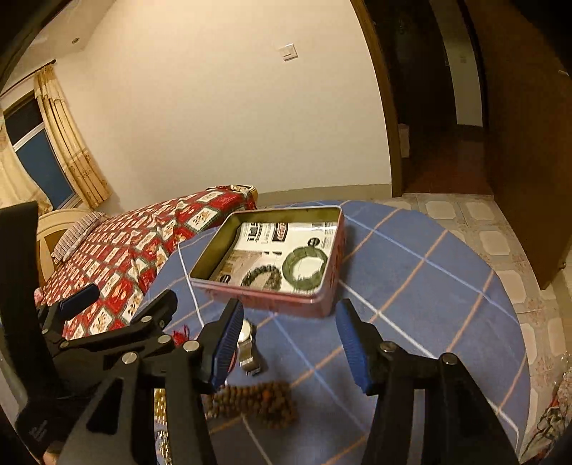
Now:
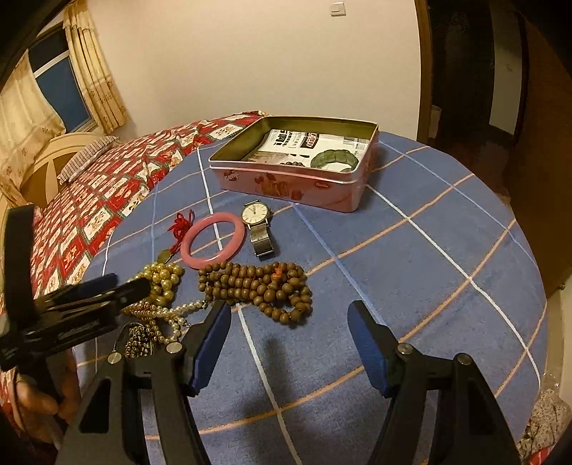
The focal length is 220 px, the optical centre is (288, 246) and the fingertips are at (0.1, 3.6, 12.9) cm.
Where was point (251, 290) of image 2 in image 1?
[248, 407]
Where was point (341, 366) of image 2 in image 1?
[328, 452]
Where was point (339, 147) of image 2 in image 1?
[309, 237]
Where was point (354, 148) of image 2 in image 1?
[323, 234]
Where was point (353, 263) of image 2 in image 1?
[329, 373]
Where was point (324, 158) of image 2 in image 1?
[295, 256]
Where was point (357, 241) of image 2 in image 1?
[332, 349]
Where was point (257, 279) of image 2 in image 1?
[252, 398]
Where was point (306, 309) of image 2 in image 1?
[295, 417]
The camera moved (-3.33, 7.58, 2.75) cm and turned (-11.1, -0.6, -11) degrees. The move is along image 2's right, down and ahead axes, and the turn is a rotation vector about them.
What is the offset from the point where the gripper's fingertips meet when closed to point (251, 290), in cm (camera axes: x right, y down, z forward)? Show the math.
Same point in image 1: (248, 407)
Lens distortion: too large to triangulate
Depth by eye ≈ 16.6 cm
Right of the camera = (x - centre x) · depth / focal length = (251 - 288) · 16.6 / 220 = -2.8 cm
Down from the camera = (y - centre y) · depth / focal length = (290 - 246) · 16.6 / 220 = 3.3 cm
From the fingertips = (right, down, depth) - fingertips = (-2.8, 3.3, 16.6) - (0.1, 3.6, 12.9) = (-2.9, -0.3, 3.7) cm
Between the fingers? no
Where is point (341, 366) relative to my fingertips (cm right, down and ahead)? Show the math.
Same point in image 1: (328, 452)
Lens distortion: too large to triangulate
Depth by eye ≈ 12.9 cm
Right of the camera ≈ 3.5 cm
Down from the camera ≈ 8.0 cm
From the fingertips = (right, down, depth) - fingertips = (3.5, 8.0, 12.9) - (0.1, 3.6, 12.9) = (3.4, 4.4, 0.0) cm
Between the fingers? no
